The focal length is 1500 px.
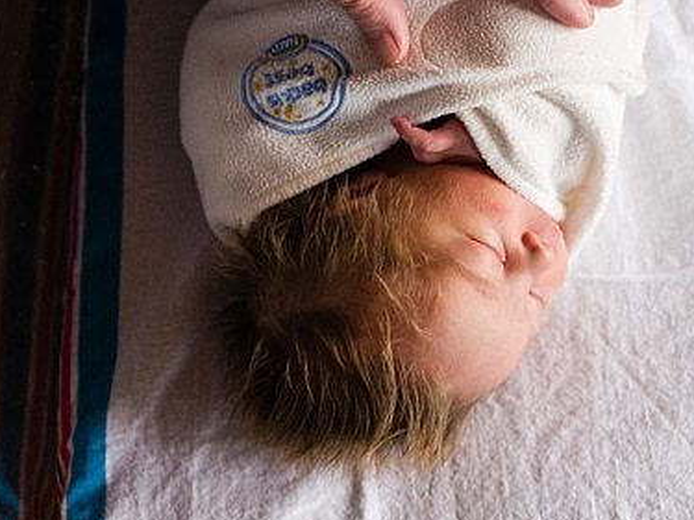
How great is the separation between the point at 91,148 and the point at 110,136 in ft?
0.05

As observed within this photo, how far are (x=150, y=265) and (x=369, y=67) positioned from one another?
206mm

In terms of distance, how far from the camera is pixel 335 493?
95cm

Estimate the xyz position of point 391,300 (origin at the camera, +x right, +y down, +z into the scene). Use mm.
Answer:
(27, 24, 900)

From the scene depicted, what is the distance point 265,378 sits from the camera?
945 millimetres

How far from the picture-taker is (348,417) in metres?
0.91

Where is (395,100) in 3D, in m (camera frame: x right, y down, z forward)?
(0.03, -0.10, 0.96)

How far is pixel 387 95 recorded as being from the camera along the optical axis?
37.7 inches

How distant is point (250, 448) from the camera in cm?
96

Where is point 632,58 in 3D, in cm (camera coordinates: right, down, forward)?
(19, -13, 98)

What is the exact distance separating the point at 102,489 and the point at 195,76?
0.90ft

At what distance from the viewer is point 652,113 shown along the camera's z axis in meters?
1.03

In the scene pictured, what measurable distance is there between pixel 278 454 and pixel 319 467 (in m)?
0.03

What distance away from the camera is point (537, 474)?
940 millimetres

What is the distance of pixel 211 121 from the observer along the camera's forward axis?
98 centimetres

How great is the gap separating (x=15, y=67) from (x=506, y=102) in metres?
0.35

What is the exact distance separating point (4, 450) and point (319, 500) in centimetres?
20

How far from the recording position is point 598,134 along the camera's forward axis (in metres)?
0.97
